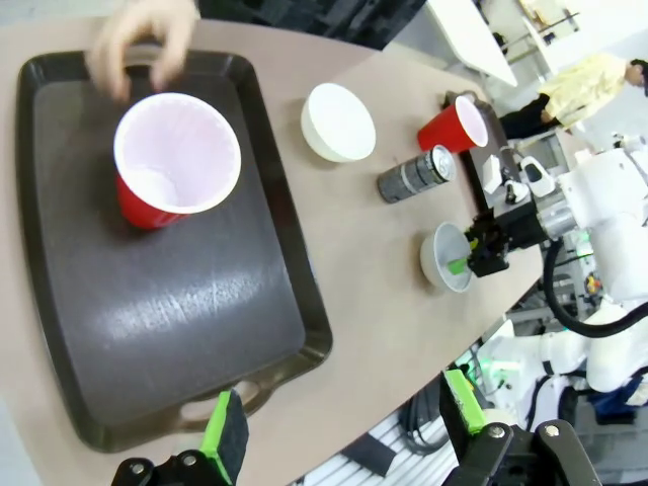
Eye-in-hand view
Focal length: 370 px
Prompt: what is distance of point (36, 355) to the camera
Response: 246 mm

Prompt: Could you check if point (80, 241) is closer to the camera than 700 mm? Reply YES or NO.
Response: YES

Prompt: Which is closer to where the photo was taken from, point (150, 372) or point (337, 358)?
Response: point (150, 372)

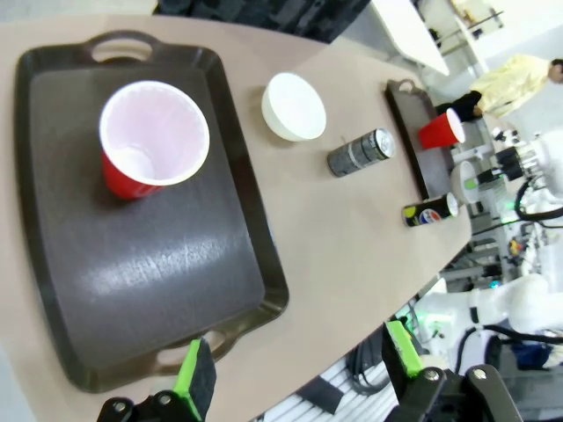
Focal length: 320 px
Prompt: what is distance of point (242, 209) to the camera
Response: 442 mm

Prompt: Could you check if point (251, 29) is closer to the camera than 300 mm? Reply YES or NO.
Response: NO

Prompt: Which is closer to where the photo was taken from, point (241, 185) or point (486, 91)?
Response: point (241, 185)

